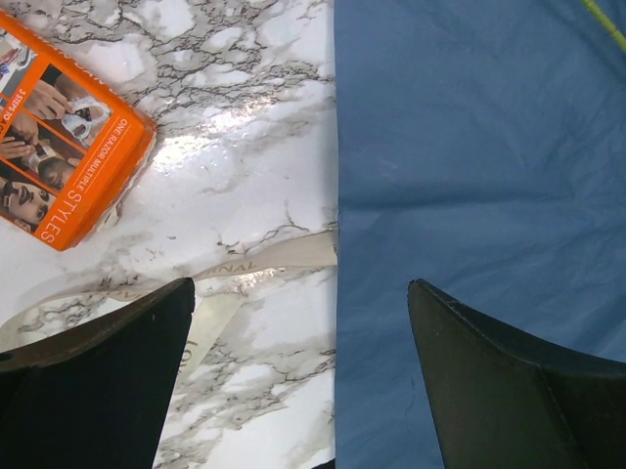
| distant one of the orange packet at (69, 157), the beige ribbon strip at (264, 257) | The beige ribbon strip. |
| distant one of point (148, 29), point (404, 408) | Point (404, 408). |
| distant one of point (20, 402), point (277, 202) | Point (277, 202). |
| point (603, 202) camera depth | 11.4 inches. |
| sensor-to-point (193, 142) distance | 9.9 inches. |
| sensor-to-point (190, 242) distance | 10.6 inches. |
